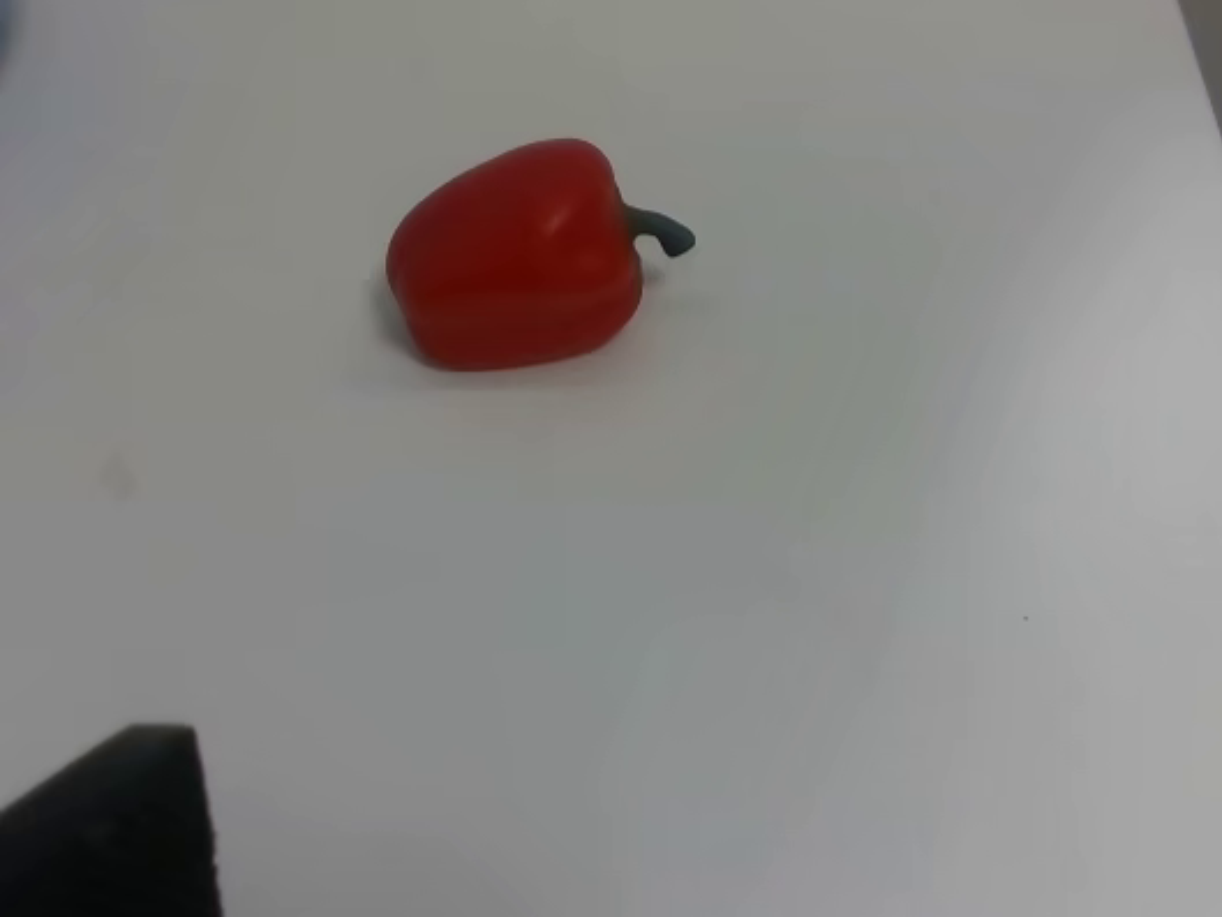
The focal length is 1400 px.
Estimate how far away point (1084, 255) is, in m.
0.547
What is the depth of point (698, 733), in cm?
41.6
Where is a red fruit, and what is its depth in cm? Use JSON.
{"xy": [511, 266], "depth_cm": 45.9}
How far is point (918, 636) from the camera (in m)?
0.438
